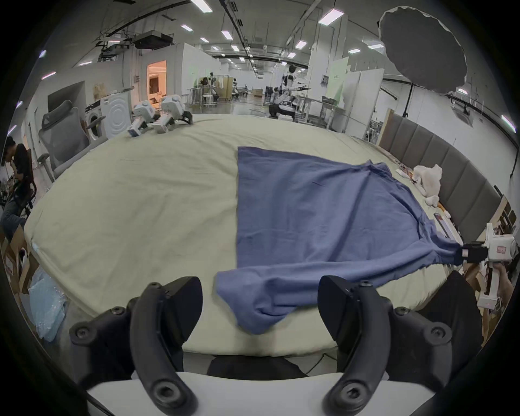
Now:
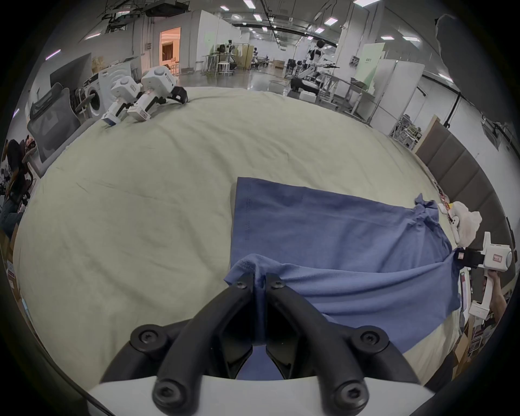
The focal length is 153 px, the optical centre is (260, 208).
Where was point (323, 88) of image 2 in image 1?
[299, 111]
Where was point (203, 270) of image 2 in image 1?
[225, 173]
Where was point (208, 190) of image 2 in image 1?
[223, 153]
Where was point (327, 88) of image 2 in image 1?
[302, 110]
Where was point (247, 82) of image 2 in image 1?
[230, 112]
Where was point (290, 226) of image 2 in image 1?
[266, 161]
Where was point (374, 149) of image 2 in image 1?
[330, 141]
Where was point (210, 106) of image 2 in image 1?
[211, 124]
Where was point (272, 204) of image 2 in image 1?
[256, 155]
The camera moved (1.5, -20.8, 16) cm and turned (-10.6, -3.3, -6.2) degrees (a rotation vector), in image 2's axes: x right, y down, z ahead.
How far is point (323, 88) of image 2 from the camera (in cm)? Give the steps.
Match in image 1: (299, 111)
Lens distortion: too large to triangulate
Depth by eye ≈ 302.8 cm
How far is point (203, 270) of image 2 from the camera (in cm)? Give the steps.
Match in image 1: (225, 173)
Lens distortion: too large to triangulate
Depth by eye ≈ 14.9 cm
